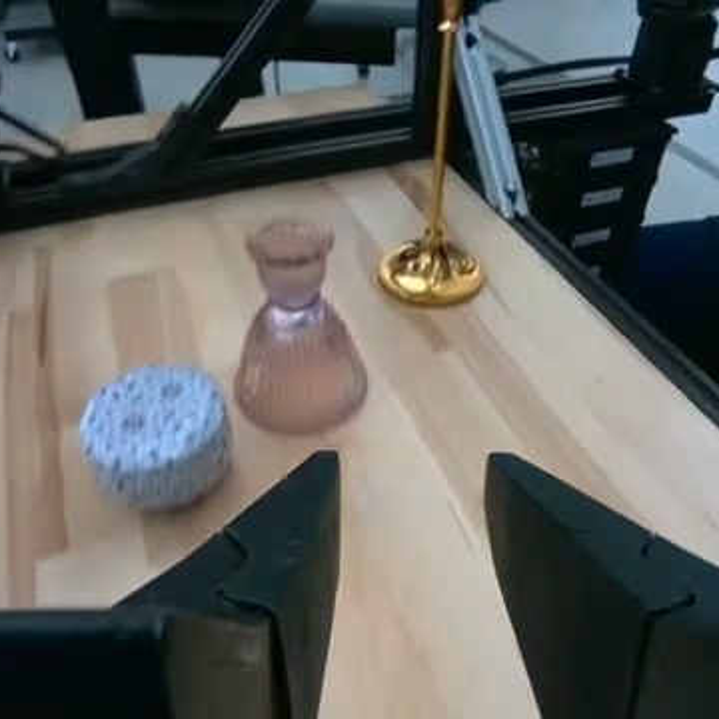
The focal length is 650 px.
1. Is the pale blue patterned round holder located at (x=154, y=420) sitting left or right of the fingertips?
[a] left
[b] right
a
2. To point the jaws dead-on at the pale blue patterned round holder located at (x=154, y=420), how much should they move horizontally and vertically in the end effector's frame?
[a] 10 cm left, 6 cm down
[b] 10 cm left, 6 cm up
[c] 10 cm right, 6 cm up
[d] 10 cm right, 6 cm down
a
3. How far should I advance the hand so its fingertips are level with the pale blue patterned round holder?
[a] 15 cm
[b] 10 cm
a
